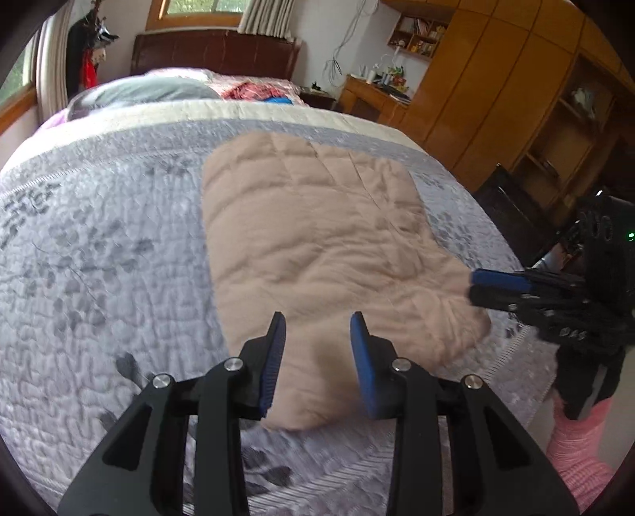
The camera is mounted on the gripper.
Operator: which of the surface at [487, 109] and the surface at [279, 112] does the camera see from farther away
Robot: surface at [487, 109]
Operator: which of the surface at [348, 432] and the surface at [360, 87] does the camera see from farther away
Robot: surface at [360, 87]
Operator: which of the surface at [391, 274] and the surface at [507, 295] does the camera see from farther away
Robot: surface at [391, 274]
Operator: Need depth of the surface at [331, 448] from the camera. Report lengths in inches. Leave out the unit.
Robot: 6.7
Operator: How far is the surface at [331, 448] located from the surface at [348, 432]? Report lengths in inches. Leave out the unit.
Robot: 0.9
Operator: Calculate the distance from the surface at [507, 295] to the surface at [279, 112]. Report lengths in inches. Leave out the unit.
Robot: 26.7
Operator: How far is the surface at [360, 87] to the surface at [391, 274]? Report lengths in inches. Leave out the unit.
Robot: 112.4
